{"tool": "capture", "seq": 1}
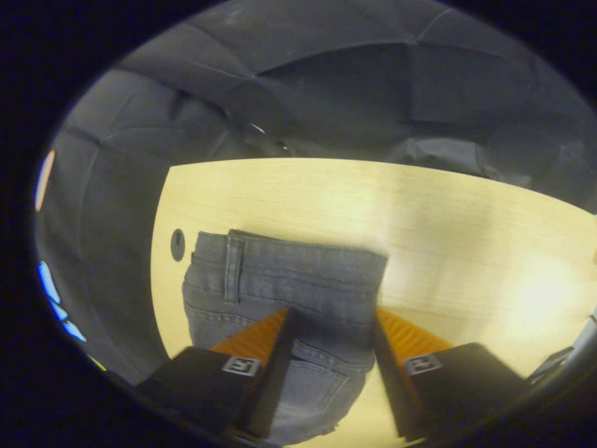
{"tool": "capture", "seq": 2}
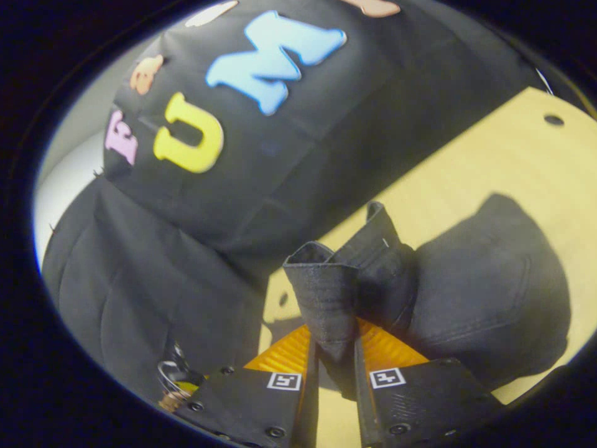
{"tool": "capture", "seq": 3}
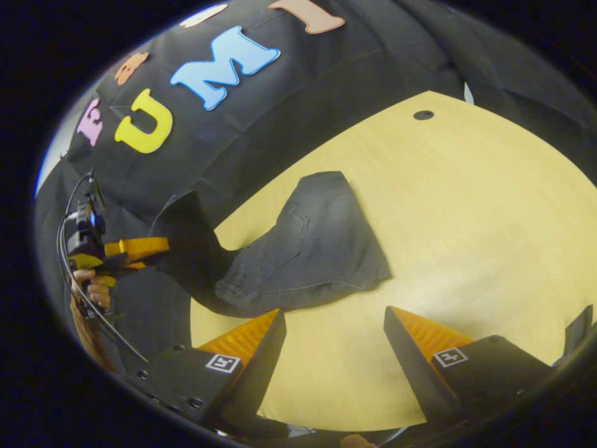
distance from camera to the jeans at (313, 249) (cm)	24.5
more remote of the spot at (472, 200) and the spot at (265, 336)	spot at (472, 200)
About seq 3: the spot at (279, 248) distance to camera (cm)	29.1
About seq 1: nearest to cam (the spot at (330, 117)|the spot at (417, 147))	spot at (330, 117)
